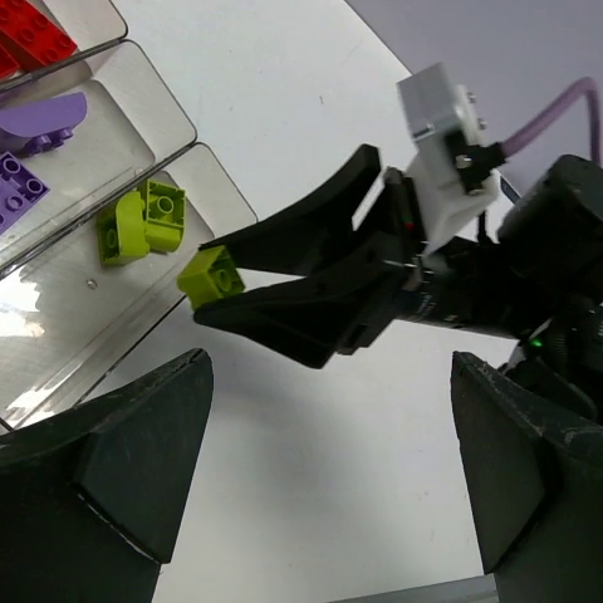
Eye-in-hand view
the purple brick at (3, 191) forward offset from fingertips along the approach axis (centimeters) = 16.0
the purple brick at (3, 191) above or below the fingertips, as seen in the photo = above
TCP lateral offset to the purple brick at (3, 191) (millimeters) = left by 206
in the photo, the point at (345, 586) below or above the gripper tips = below
